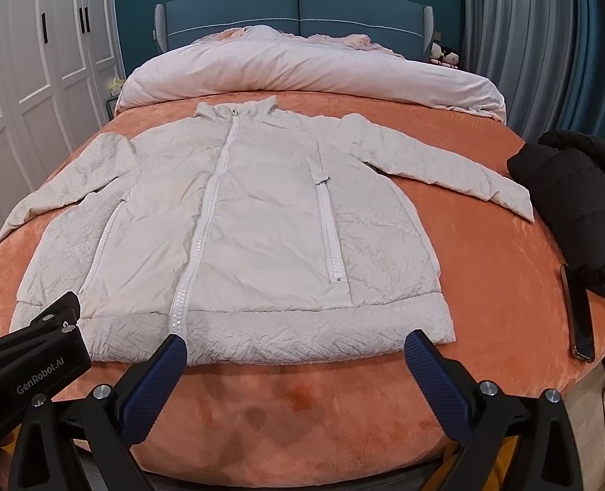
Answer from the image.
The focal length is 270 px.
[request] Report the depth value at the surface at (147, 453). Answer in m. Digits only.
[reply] 0.152
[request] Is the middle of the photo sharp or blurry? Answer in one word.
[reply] Sharp
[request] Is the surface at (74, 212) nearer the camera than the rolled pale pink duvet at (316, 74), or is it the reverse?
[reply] surface at (74, 212)
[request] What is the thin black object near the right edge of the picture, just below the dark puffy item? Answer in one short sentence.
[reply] It is a smartphone.
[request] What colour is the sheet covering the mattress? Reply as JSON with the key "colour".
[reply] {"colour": "orange"}
